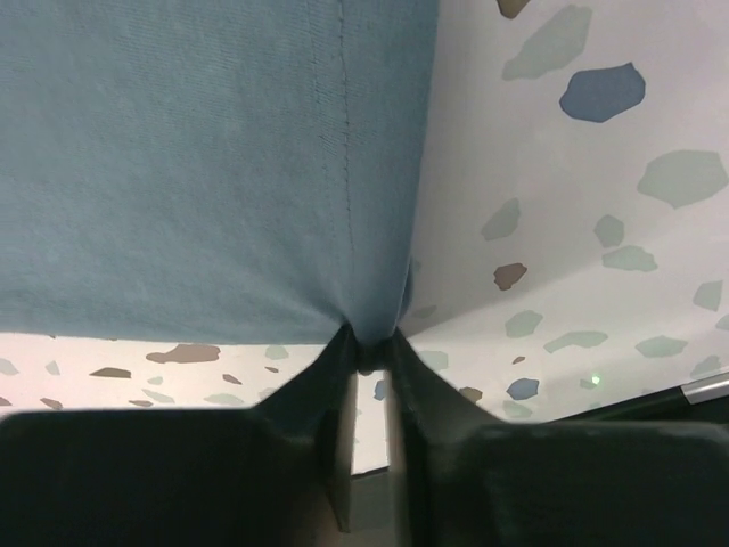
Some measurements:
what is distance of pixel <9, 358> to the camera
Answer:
Approximately 17.7 cm.
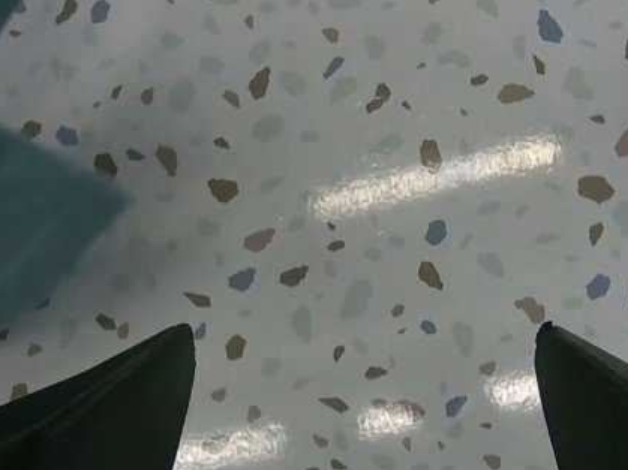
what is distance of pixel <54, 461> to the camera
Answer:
Approximately 8.6 cm.
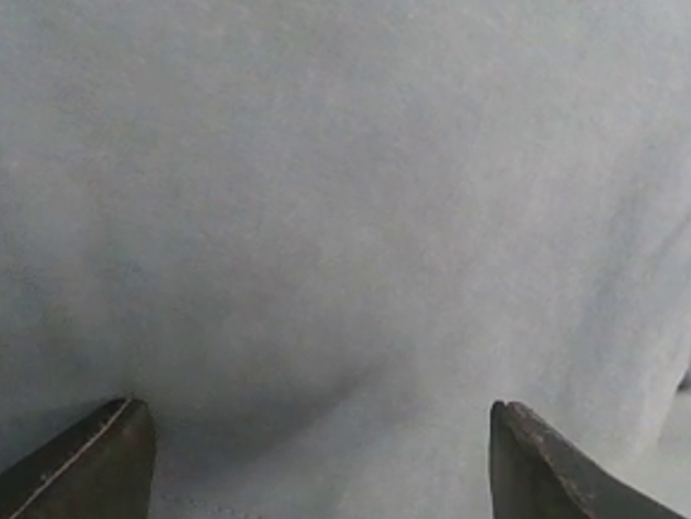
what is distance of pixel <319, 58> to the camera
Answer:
Approximately 15.4 cm.
